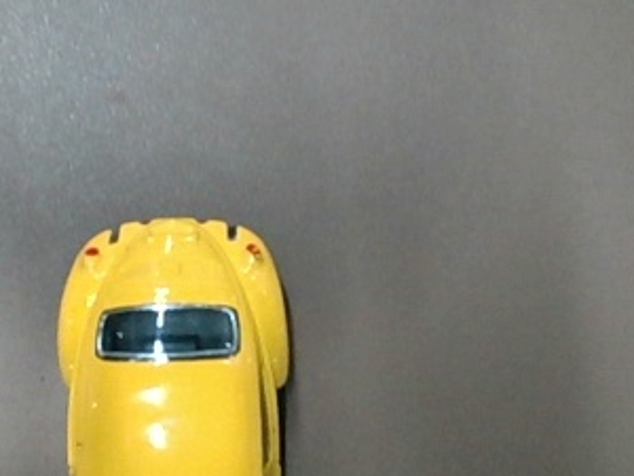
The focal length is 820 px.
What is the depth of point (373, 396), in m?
0.187
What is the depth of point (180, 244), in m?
0.156
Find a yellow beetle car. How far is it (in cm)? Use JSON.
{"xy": [172, 320], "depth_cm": 14.9}
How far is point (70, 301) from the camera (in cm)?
15.8
